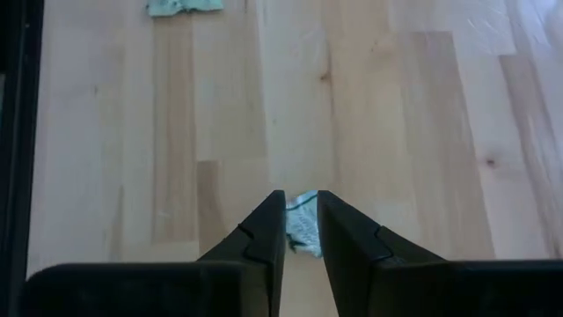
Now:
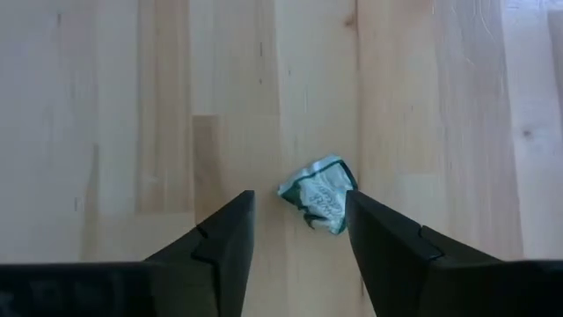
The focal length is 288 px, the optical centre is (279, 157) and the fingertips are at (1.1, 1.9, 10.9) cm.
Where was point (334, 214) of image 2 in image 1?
[312, 240]
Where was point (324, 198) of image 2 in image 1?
[304, 227]
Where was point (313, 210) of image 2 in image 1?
[294, 237]
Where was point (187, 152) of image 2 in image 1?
[193, 192]
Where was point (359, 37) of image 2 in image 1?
[333, 88]
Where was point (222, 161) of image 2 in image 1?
[220, 198]
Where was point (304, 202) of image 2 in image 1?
[288, 231]
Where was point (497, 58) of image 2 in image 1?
[457, 98]
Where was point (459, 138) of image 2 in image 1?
[427, 169]
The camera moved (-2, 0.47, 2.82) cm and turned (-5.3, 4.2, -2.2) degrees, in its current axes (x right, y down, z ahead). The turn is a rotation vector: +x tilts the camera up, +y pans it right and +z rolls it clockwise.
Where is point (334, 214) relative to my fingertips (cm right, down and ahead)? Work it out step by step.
In image 1: (312, 240)
Lens distortion: small
With the camera's turn undone = (312, 240) rotated by (5.3, -4.2, 2.2) degrees = (288, 212)
Parallax in x = 288 - 334 = -46 px
Pixels from centre = 288 - 279 = 9 px
Depth = (focal length · move right - pixels from centre · move ahead) / parallax = (288 · (-2) - 9 · 2.82) / (-46) = (-576 - 25.38) / (-46) = -601.38 / (-46) = 13.1 cm
Right of the camera = (x - centre x) · depth / focal length = (334 - 279) · 13.1 / 288 = 2.5 cm
Down from the camera = (y - centre y) · depth / focal length = (214 - 157) · 13.1 / 288 = 2.6 cm
Offset = (right, down, depth) - fingertips = (2.5, 2.6, 13.1) - (1.1, 1.9, 10.9) = (1.4, 0.7, 2.2) cm
Would closing now pinch that exact spot? no
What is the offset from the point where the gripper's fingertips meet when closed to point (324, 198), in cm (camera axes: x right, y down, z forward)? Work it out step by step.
In image 1: (304, 227)
Lens distortion: small
With the camera's turn undone = (304, 227) rotated by (5.3, -4.2, 2.2) degrees = (280, 200)
Parallax in x = 280 - 324 = -44 px
Pixels from centre = 280 - 279 = 1 px
Depth = (focal length · move right - pixels from centre · move ahead) / parallax = (288 · (-2) - 1 · 2.82) / (-44) = (-576 - 2.82) / (-44) = -578.82 / (-44) = 13.2 cm
Right of the camera = (x - centre x) · depth / focal length = (324 - 279) · 13.2 / 288 = 2.1 cm
Down from the camera = (y - centre y) · depth / focal length = (198 - 157) · 13.2 / 288 = 1.9 cm
Offset = (right, down, depth) - fingertips = (2.1, 1.9, 13.2) - (1.1, 1.9, 10.9) = (1.0, 0.0, 2.3) cm
Would closing now pinch that exact spot? no
